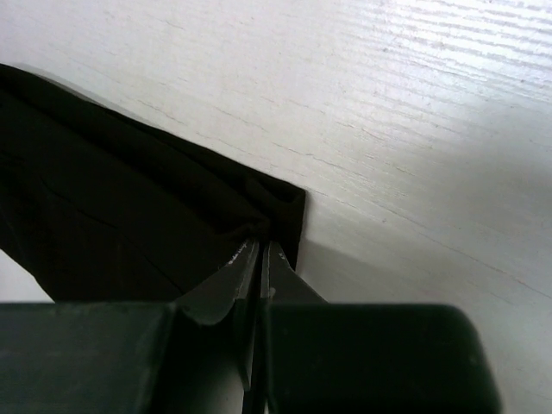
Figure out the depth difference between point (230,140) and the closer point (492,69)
around 6.3cm
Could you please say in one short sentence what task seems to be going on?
A gripper seems to be grasping or folding a piece of dark cloth on a light surface.
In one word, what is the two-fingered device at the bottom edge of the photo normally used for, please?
Gripping
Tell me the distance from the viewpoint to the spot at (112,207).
around 23.0cm
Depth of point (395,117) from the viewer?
around 12.8cm
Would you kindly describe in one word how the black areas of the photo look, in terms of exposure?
Underexposed
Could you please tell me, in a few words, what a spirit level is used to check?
Whether a surface is level
